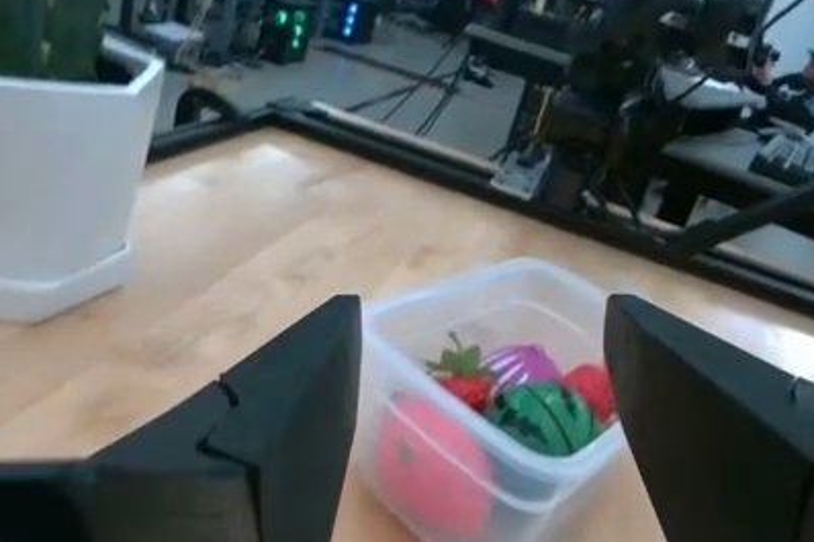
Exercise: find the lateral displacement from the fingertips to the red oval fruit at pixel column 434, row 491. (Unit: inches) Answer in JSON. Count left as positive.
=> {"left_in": 0.3}
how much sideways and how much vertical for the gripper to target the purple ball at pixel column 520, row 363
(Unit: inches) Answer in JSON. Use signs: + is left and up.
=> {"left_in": -1.6, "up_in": -6.1}
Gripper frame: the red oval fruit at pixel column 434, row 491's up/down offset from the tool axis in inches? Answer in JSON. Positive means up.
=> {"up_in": -6.0}
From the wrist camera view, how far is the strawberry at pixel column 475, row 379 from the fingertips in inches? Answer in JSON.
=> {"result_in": 9.5}
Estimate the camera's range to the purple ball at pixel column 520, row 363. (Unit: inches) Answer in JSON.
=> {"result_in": 15.0}
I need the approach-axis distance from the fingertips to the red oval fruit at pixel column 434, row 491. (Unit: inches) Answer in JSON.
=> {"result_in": 5.1}
